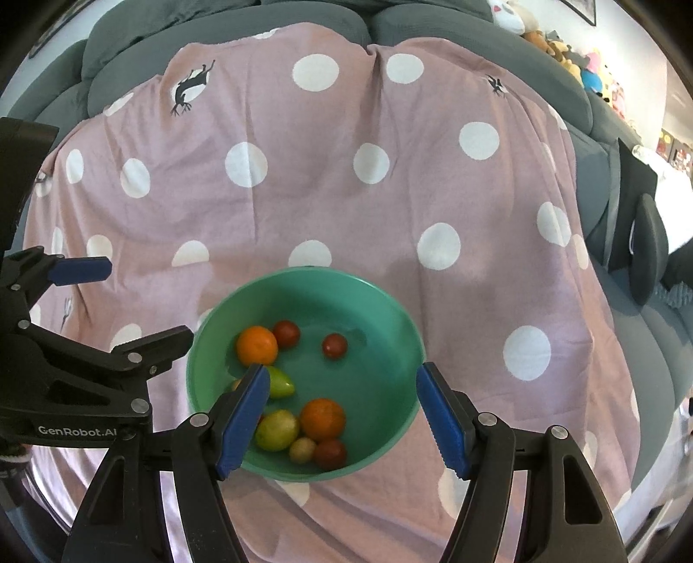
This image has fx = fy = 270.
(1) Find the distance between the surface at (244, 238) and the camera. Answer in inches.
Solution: Around 16.1 inches.
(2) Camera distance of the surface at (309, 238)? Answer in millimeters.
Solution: It's roughly 424 millimeters from the lens.
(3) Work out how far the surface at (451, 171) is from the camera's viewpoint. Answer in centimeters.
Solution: I'd estimate 35.0 centimeters.
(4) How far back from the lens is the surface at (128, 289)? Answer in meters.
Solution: Looks like 0.340 meters.
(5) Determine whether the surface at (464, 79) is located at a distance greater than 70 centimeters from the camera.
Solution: No
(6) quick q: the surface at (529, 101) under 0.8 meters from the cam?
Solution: Yes
